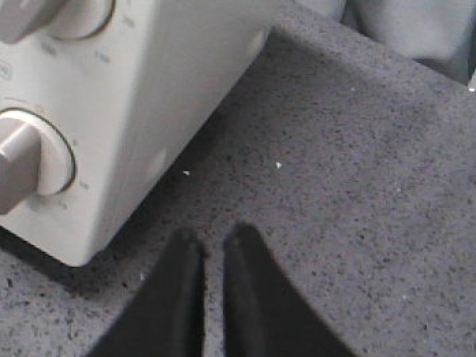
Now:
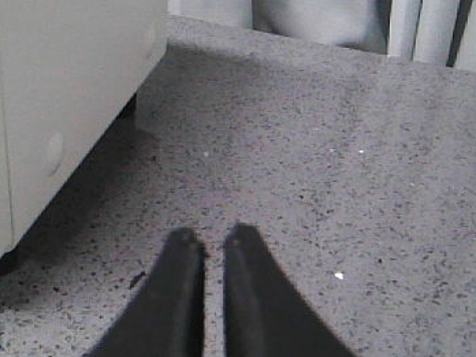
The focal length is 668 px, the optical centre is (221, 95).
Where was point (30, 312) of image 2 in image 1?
[99, 304]
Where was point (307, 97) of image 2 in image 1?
[383, 120]
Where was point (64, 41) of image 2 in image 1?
[195, 70]
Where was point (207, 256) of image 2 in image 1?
on the gripper
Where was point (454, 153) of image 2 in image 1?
out of view
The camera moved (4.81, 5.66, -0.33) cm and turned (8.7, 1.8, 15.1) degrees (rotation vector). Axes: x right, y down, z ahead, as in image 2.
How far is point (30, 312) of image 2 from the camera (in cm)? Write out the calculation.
Same point in image 1: (99, 304)
Lens distortion: small
Without the rotation = (99, 304) rotated by (-8.7, -1.8, -15.1) degrees = (146, 452)
Parallax in y = 452 - 312 = 140 px
Pixels from centre = 452 - 95 = 357 px
Depth = (focal length * move down - pixels from centre * move ahead) / parallax = (668 * 5.66 - 357 * (-0.33)) / 140 = (3780.88 - (-117.81)) / 140 = 3898.69 / 140 = 27.8 cm
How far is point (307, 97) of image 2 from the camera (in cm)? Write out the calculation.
Same point in image 1: (383, 120)
Lens distortion: small
Without the rotation = (383, 120) rotated by (-8.7, -1.8, -15.1) degrees = (377, 180)
Parallax in y = 180 - 97 = 83 px
Pixels from centre = 180 - 95 = 85 px
Depth = (focal length * move down - pixels from centre * move ahead) / parallax = (668 * 5.66 - 85 * (-0.33)) / 83 = (3780.88 - (-28.05)) / 83 = 3808.93 / 83 = 45.9 cm
